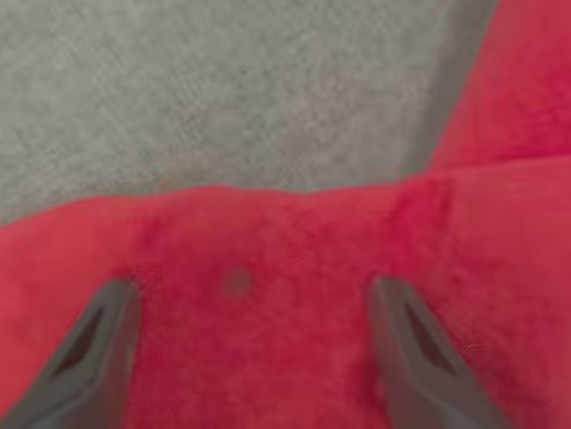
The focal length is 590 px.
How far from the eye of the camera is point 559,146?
0.103 meters

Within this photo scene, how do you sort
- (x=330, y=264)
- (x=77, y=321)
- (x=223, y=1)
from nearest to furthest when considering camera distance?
(x=77, y=321), (x=330, y=264), (x=223, y=1)

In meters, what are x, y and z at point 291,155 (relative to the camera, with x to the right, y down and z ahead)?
(0.001, -0.013, 0.125)

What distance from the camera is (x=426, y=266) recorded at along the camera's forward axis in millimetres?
106

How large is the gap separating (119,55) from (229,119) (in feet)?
0.091

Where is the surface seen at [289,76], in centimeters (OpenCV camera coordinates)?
(0.1, -3.0, 13.0)

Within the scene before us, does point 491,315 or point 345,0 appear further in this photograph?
point 345,0

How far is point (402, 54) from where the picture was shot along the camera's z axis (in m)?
0.133

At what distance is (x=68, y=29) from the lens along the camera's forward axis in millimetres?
129

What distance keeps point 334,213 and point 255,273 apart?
0.019 m

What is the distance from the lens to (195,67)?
129 mm

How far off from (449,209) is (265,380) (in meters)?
0.046

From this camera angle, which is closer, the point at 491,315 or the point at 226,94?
the point at 491,315

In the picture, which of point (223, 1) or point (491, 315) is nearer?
point (491, 315)

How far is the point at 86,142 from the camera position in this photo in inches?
4.84

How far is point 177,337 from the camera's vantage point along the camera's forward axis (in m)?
0.108

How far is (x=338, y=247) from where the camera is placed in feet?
0.361

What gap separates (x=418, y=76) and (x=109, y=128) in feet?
0.223

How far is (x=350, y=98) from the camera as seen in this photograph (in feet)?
0.425

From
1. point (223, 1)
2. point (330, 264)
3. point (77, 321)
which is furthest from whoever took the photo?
point (223, 1)

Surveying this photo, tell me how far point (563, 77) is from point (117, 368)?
0.088m

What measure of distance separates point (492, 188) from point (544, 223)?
10 millimetres

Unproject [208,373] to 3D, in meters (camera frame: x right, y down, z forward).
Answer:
(-0.014, 0.030, 0.108)
